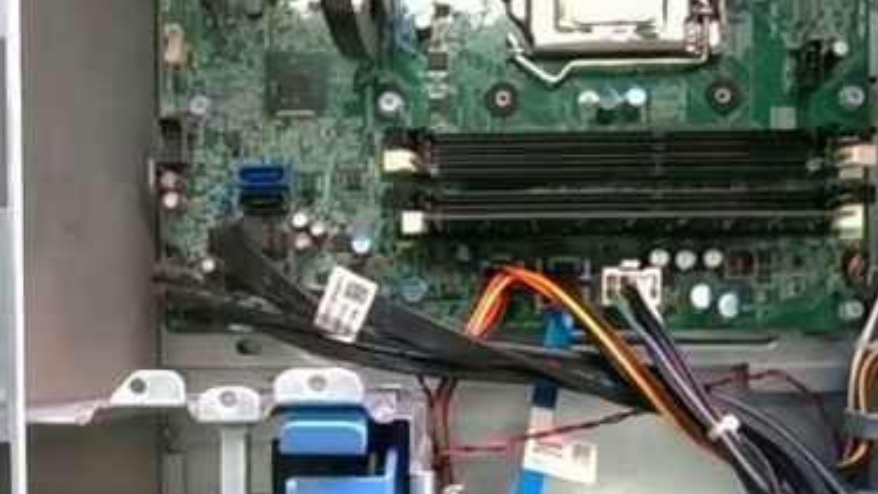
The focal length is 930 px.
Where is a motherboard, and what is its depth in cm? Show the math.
Position in the image: (471, 40)
Edge pixels: (160, 72), (869, 72)
Apparent size = 869 - 160 = 709 px
Actual size: about 24.3 cm
Depth = focal length * actual size / apparent size = 930 * 24.3 / 709 = 31.9 cm
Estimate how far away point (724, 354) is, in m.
0.324
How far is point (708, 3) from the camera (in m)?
0.312
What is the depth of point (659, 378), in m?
0.270
